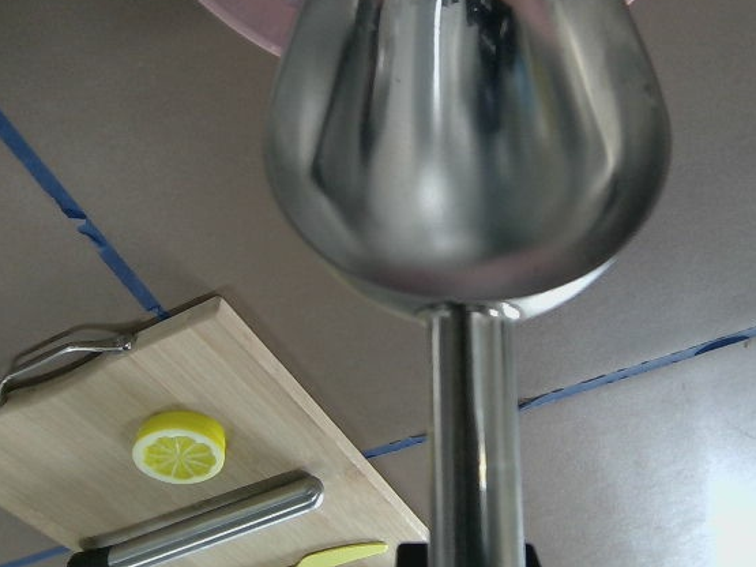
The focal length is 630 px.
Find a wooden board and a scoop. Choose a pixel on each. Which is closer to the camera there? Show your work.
Wooden board: at (52, 453), depth ≈ 43.1 cm
Scoop: at (467, 142), depth ≈ 11.5 cm
Comparison: 11.5 < 43.1
Closer: scoop
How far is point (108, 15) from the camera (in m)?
0.291
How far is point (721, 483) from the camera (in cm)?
57.1
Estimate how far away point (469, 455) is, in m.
0.100
